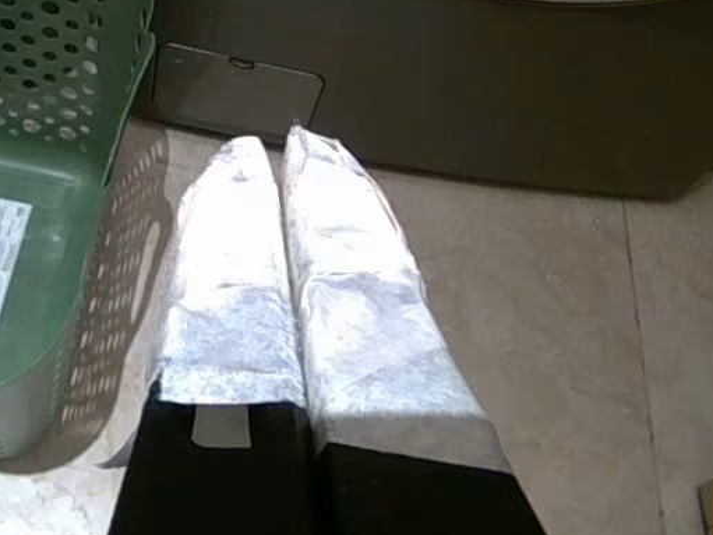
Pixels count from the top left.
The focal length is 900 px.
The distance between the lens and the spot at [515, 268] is 39.6 inches.
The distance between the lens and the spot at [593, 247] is 40.8 inches.
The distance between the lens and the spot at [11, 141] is 35.0 inches.
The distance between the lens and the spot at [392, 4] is 30.4 inches.
